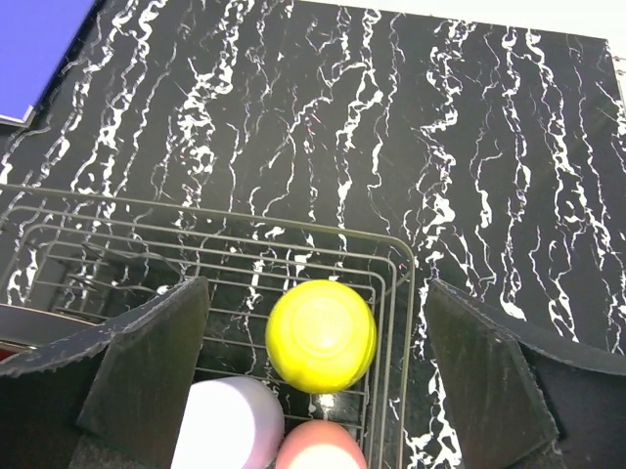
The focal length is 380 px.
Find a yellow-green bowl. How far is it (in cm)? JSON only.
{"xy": [320, 332], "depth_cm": 33.0}
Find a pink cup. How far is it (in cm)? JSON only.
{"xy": [233, 420], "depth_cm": 23.7}
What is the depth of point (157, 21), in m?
0.592
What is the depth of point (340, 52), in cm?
57.6
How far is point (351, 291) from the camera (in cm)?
36.6
